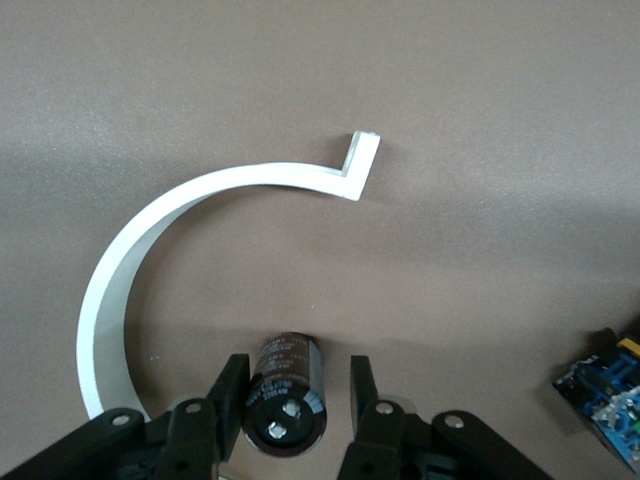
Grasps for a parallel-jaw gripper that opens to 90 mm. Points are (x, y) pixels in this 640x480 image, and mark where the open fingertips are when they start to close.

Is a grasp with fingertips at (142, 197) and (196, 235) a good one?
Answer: Yes

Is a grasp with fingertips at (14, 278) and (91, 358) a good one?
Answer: No

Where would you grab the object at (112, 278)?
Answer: [[143, 184], [201, 239]]

